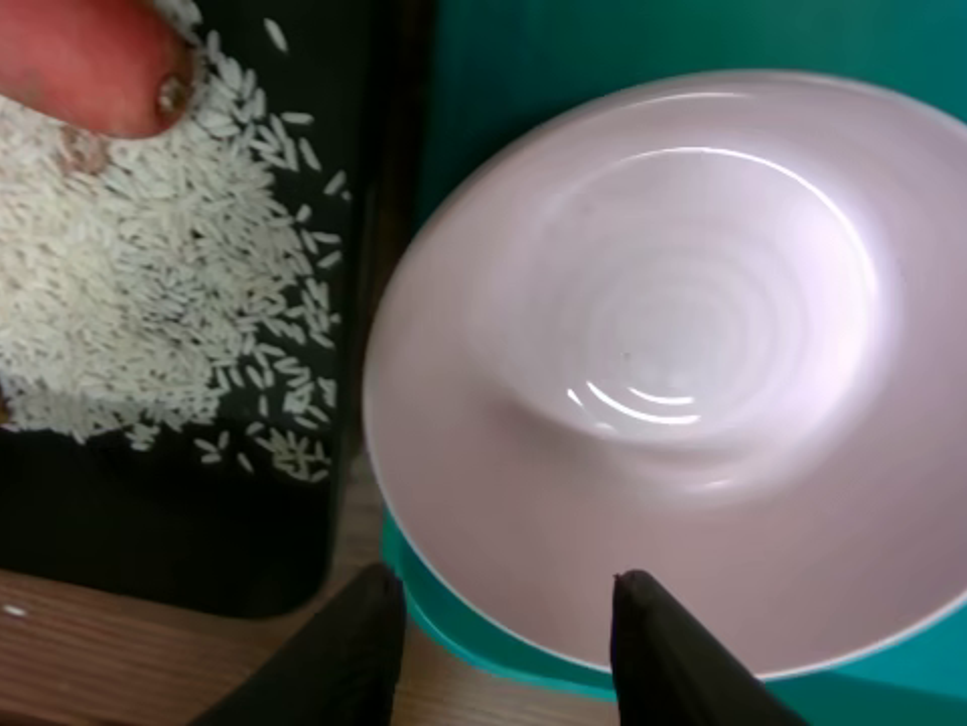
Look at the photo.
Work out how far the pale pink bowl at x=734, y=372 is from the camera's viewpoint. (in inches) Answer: 6 inches
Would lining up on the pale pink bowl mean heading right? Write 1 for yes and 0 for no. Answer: 1
